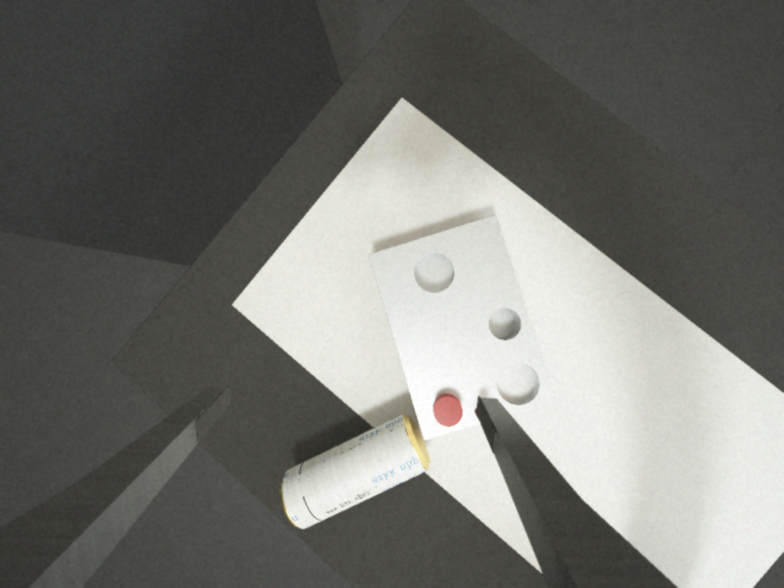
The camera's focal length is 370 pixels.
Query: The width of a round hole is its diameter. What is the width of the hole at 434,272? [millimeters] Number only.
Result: 38
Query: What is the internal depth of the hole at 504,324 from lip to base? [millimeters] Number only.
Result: 26
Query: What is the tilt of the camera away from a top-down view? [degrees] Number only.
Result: 4
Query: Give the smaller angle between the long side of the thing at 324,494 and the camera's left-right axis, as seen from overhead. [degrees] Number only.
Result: 26
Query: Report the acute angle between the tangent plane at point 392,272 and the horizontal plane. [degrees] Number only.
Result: 0
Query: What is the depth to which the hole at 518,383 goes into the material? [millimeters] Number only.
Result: 12
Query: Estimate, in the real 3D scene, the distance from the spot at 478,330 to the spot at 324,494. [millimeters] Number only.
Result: 200
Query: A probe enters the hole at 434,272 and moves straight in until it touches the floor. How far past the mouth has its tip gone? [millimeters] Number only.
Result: 19
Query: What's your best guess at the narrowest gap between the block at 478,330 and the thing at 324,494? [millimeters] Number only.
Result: 4
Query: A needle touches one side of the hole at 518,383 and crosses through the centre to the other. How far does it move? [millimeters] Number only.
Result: 39
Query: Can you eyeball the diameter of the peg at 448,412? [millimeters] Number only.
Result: 27
